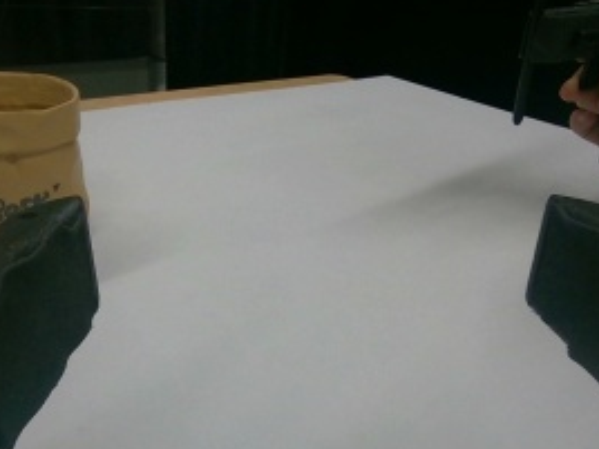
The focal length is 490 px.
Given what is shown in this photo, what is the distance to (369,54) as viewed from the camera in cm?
153.1

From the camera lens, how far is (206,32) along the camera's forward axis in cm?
240.9

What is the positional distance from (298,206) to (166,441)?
194mm

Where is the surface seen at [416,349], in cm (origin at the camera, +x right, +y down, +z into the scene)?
(5.2, 5.6, 21.8)

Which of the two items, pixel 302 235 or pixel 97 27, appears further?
pixel 97 27

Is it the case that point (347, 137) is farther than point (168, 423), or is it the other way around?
point (347, 137)

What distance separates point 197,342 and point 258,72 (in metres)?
2.682

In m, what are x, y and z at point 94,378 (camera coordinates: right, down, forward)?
(-0.078, 0.059, 0.179)

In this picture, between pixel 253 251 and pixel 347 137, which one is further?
pixel 347 137

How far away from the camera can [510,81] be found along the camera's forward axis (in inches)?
46.37

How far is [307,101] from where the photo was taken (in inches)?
22.67

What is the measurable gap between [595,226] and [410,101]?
1.915ft

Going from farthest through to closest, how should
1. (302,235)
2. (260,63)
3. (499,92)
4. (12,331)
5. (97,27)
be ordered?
(260,63) > (97,27) > (499,92) > (302,235) > (12,331)

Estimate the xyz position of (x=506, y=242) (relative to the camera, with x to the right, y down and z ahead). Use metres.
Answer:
(0.134, 0.012, 0.321)

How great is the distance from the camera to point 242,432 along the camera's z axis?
16.7cm

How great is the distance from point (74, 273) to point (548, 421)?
0.617ft

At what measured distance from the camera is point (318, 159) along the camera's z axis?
0.412 m

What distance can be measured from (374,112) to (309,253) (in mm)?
336

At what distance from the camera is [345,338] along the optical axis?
8.60 inches

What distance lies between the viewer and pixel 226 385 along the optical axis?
18.5 cm

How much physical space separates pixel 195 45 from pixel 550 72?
1.790m

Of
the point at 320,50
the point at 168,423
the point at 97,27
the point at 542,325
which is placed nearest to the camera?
the point at 168,423

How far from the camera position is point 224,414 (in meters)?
0.173
